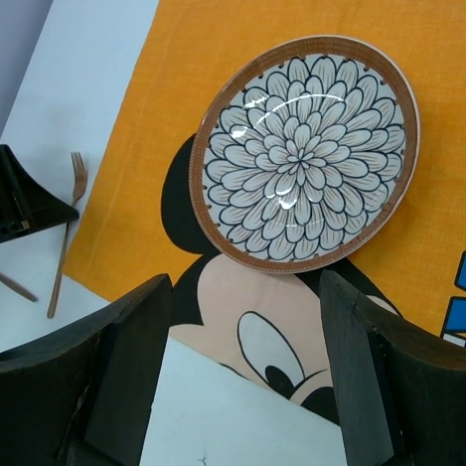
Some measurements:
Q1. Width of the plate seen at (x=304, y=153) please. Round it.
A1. 8 inches.

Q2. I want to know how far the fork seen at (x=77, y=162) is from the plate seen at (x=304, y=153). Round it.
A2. 13 inches.

